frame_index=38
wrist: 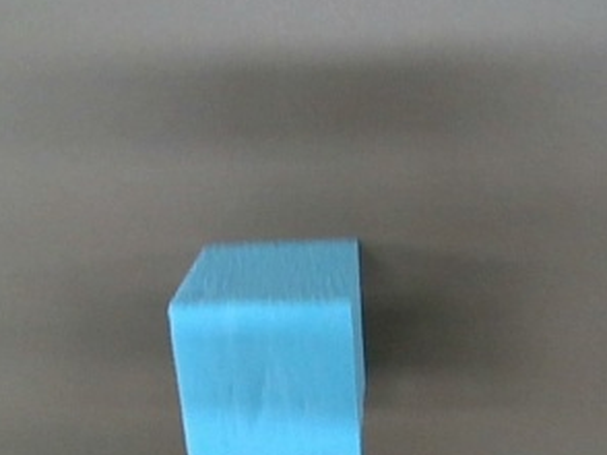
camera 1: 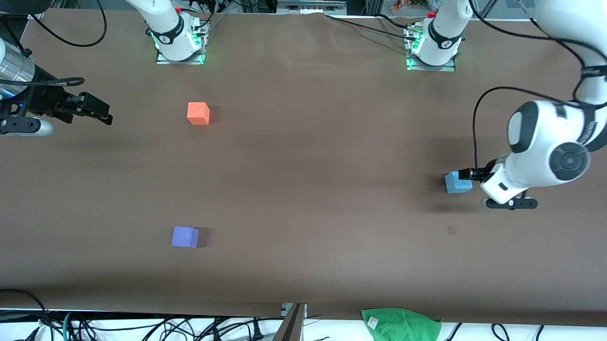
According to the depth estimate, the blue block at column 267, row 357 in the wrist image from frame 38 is 10 inches from the camera.
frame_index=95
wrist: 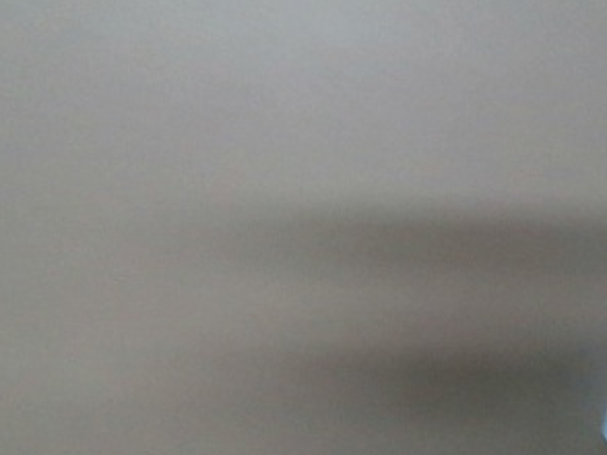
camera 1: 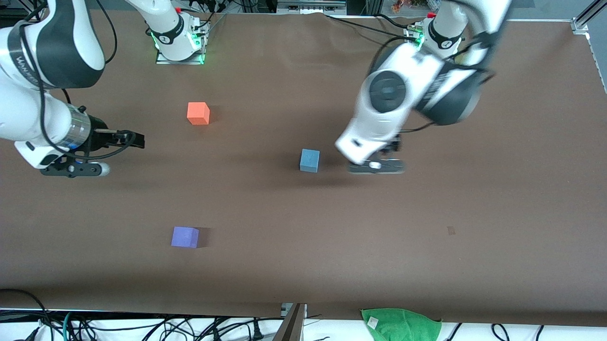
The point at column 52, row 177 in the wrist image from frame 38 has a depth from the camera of 12 inches.
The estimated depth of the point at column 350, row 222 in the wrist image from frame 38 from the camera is 12 inches.
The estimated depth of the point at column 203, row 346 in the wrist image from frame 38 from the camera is 10 inches.
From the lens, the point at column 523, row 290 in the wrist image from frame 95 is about 16 inches away.
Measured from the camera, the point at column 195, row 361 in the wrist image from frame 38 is 10 inches away.
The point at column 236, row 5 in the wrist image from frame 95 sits 16 inches from the camera.
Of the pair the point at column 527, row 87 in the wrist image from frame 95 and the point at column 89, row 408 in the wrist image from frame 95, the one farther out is the point at column 89, row 408 in the wrist image from frame 95.
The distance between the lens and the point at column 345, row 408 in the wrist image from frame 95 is 17 inches.
